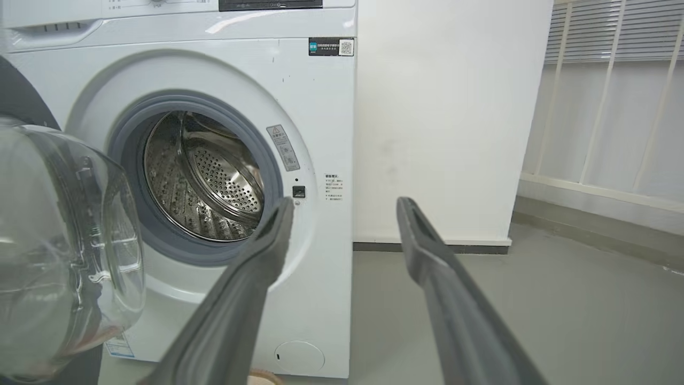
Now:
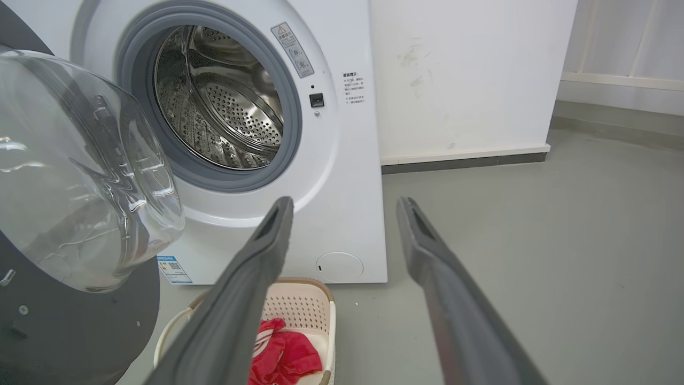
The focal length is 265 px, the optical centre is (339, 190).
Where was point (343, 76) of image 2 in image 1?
[325, 176]
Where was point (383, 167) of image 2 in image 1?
[356, 244]
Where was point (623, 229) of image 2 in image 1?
[580, 332]
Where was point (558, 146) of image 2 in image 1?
[519, 240]
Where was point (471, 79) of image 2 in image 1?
[441, 174]
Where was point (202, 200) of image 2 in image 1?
[165, 269]
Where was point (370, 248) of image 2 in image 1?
[334, 339]
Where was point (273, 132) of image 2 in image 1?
[253, 200]
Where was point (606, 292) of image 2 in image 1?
out of view
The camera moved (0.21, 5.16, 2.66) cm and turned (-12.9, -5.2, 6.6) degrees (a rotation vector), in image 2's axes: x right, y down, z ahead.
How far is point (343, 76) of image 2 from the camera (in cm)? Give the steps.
Same point in image 1: (325, 176)
Lens distortion: small
Corrected for the turn = (325, 176) rotated by (12.9, 5.2, -6.6) degrees = (344, 115)
Disparity in y = 115 - 76 = 39 px
Pixels from centre = 115 - 190 = -75 px
Depth = (focal length × move down - pixels from centre × move ahead) / disparity = (265 × 5.16 - (-75) × 2.66) / 39 = (1367.4 - (-199.5)) / 39 = 1566.9 / 39 = 40.2 cm
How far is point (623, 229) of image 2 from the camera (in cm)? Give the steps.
Same point in image 1: (580, 332)
Lens distortion: too large to triangulate
Depth ≈ 71.0 cm
